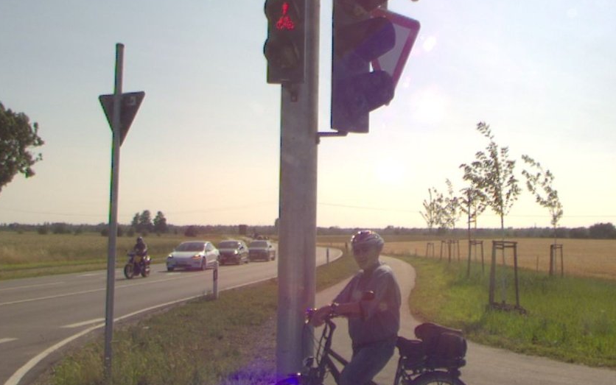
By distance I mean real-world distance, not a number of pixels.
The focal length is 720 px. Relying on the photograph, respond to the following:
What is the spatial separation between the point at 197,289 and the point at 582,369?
1465cm

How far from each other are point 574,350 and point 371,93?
28.7 ft

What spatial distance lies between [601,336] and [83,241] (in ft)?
196

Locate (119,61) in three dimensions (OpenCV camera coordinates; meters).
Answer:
(-1.83, -1.23, 7.20)

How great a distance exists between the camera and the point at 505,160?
64.3 ft

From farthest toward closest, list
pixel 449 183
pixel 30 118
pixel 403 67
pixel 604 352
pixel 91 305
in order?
pixel 449 183 → pixel 30 118 → pixel 91 305 → pixel 604 352 → pixel 403 67

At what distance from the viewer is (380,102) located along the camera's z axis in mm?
5237

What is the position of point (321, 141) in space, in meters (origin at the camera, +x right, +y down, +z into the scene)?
(0.10, -0.34, 5.11)

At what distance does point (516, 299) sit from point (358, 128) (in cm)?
1824

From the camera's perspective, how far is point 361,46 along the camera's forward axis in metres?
5.06

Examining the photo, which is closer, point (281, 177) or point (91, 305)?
point (281, 177)

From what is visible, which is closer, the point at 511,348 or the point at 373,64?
the point at 373,64

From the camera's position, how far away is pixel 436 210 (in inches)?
2232

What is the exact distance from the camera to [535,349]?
11973mm

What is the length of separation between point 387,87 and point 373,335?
1.85 m

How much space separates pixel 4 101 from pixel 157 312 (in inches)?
1203

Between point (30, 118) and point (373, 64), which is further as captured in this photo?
point (30, 118)

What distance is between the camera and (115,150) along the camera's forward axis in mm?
7155

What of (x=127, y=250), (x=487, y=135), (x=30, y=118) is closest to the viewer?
(x=487, y=135)

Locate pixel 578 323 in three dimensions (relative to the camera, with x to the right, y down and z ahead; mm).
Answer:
(6155, 2865, 16138)

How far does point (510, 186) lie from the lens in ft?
63.3

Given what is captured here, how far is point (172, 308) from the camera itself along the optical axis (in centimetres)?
1654

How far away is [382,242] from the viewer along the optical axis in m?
4.74
